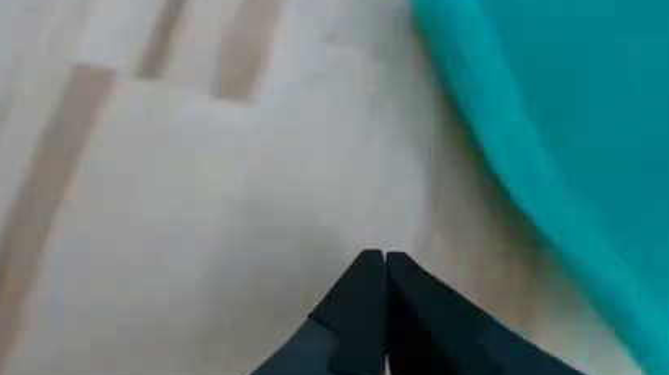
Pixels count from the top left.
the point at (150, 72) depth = 12.3 cm
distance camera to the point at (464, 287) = 11.9 cm
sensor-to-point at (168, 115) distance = 12.1 cm
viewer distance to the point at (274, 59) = 12.8 cm
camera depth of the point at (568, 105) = 12.2 cm
